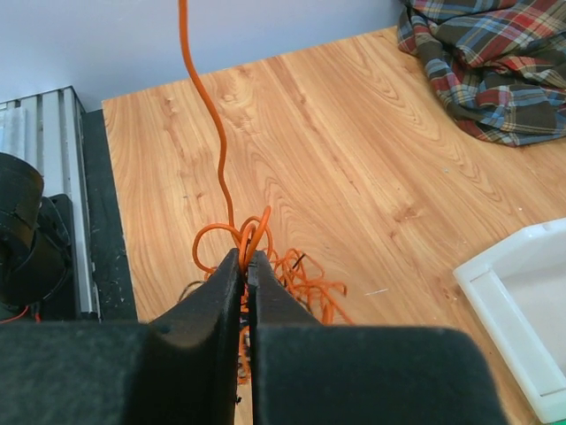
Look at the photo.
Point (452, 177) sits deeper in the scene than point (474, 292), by 11.4 centimetres.
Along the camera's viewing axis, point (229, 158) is 45.0 centimetres out.
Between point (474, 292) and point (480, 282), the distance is 0.9 centimetres.
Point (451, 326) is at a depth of 33.4 centimetres.
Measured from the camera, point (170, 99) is 51.5 centimetres away.
